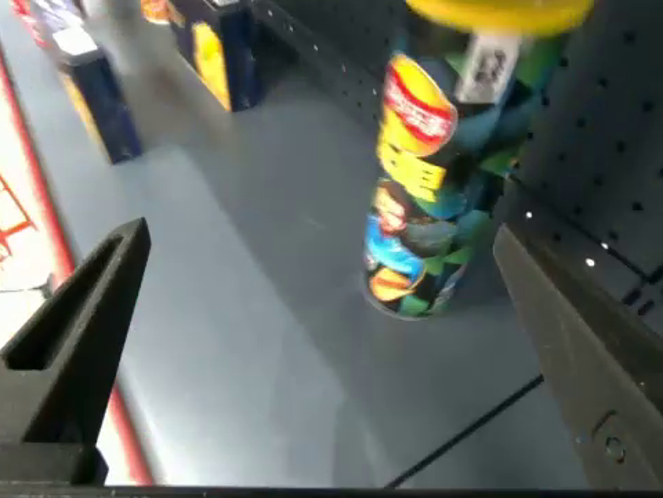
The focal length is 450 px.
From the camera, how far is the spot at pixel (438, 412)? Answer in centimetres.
29.1 cm
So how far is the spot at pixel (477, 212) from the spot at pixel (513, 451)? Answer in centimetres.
14.7 cm
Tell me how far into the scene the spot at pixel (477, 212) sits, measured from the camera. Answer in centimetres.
24.8 cm
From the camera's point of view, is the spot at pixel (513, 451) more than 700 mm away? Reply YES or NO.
NO
